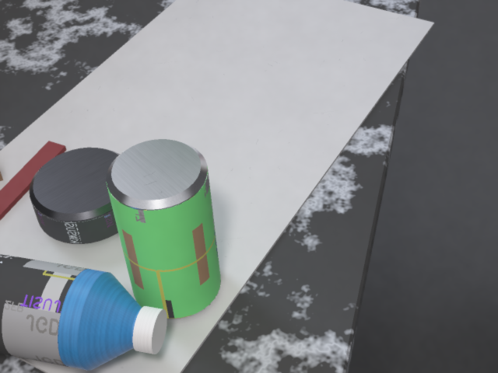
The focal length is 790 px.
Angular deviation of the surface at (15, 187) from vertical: 90 deg
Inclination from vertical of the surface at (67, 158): 90 deg
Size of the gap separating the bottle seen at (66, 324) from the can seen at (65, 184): 51 millimeters
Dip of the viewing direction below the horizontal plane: 44 deg
